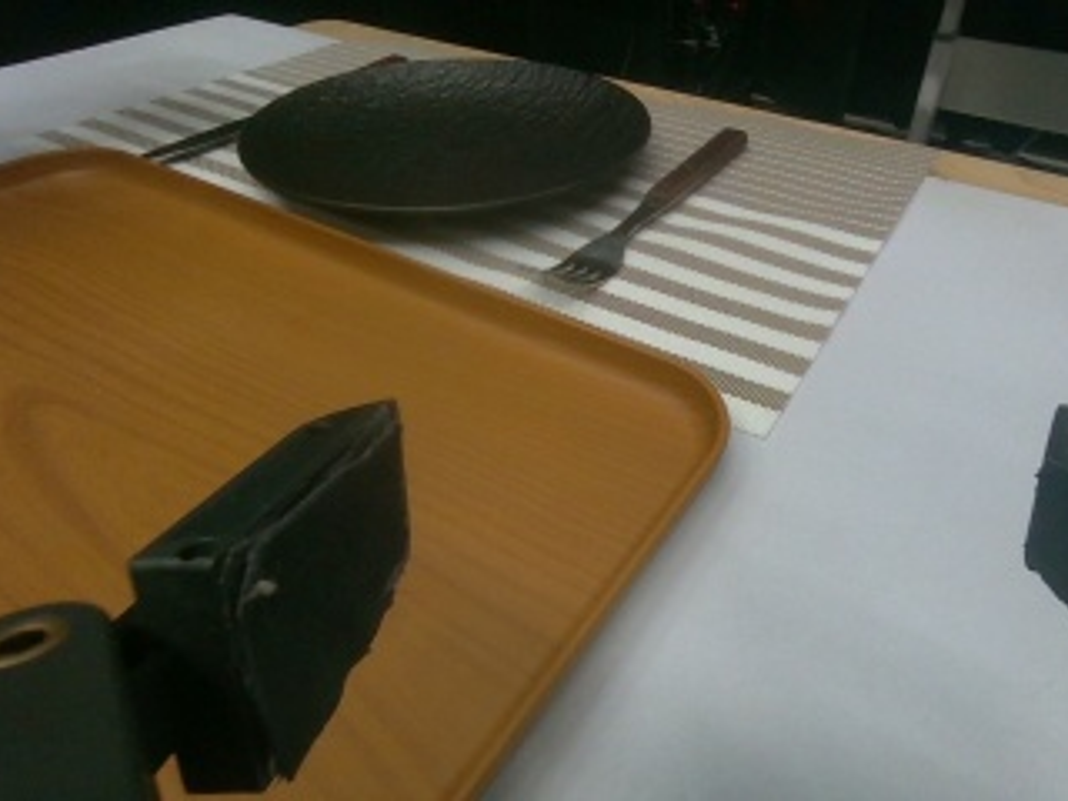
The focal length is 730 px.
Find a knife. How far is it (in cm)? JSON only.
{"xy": [215, 138], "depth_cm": 40.9}
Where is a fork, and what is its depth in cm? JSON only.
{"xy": [592, 265], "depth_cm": 31.4}
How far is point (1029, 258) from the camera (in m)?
0.34
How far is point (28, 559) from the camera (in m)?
0.19
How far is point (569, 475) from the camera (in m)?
0.22
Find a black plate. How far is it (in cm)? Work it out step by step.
Location: (422, 135)
Edges: (241, 136), (649, 136)
Span in the image = 649 - 241 = 408 px
True span ~ 20.6 cm
Distance = focal length * true span / span in the image = 730 * 20.6 / 408 = 36.9 cm
